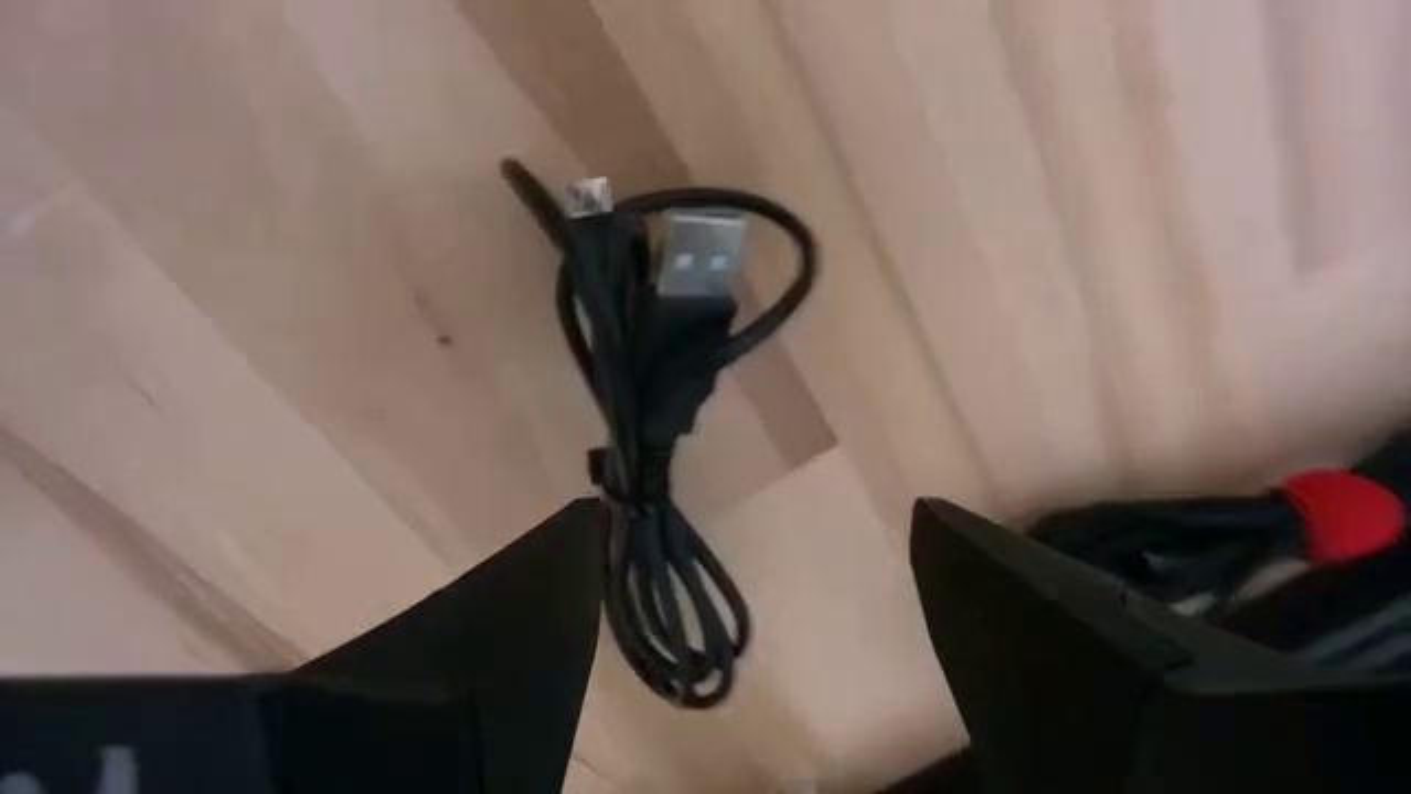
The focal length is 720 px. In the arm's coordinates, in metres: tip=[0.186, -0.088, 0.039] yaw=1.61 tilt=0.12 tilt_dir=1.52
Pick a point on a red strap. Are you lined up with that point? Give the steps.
Red strap: pixel (1350, 508)
Going straight down, the gripper lands at: (722, 403)
Offset right in the image ≈ 0.150 m
Offset up in the image ≈ -0.028 m
Image right, in the arm's axes = (cos(yaw), sin(yaw)) = (cos(1.61), sin(1.61)) = (-0.039, 0.999)
Image up, in the arm's axes = (-sin(yaw), cos(yaw)) = (-0.999, -0.039)
Move = offset right × image right + offset up × image up = 0.150 × (-0.039, 0.999) + (-0.028) × (-0.999, -0.039) = (0.022, 0.151) m
New position = tip + move = (0.186, -0.088) + (0.022, 0.151) = (0.208, 0.063) m
Length of the move = √(0.022² + 0.151²) = 0.153 m
Lined up (within 0.02 m)? 0.153 ≥ 0.02, so no
